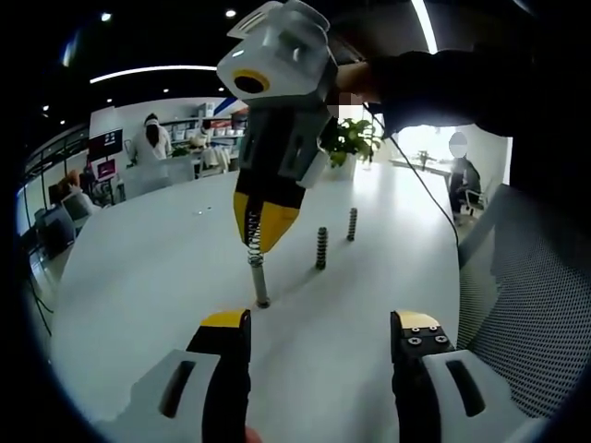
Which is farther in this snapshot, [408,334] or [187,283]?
[187,283]

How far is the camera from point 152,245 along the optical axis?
295mm

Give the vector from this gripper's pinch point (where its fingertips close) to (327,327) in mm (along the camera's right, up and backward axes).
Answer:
(13, -43, -64)

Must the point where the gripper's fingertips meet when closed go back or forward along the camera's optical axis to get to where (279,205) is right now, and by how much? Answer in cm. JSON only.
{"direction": "forward", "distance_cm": 3.0}

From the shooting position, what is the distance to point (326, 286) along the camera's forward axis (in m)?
0.238

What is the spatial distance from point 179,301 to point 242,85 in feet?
0.776

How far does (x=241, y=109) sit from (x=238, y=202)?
15.494 ft

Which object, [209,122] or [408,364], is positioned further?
[209,122]

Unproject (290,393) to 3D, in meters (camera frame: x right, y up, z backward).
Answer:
(-0.016, -0.131, -0.111)

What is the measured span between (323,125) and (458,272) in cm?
30.9

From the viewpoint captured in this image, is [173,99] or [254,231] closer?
[254,231]

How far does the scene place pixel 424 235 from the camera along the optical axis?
0.381 meters

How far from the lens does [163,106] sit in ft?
7.993

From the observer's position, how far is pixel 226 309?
190 mm

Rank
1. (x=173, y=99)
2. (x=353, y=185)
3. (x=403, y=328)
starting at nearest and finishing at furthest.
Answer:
1. (x=403, y=328)
2. (x=353, y=185)
3. (x=173, y=99)

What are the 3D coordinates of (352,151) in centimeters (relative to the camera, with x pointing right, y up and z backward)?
(18.0, 33.1, -79.8)

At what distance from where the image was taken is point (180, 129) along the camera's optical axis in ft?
9.295

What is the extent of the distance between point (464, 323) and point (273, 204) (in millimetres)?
273

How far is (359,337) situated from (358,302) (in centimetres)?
5.1

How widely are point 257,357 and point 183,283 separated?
6.00 inches

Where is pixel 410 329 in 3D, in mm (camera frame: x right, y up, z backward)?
(50, -52, -80)

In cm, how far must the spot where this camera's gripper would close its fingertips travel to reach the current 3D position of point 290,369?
6.8

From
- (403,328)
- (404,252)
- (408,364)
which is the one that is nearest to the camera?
(408,364)

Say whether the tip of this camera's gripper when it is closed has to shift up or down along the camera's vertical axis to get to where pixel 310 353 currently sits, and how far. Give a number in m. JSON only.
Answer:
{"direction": "down", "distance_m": 0.056}

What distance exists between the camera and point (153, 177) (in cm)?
77.3

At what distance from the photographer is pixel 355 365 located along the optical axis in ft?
0.450

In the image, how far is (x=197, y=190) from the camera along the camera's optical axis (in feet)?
2.348
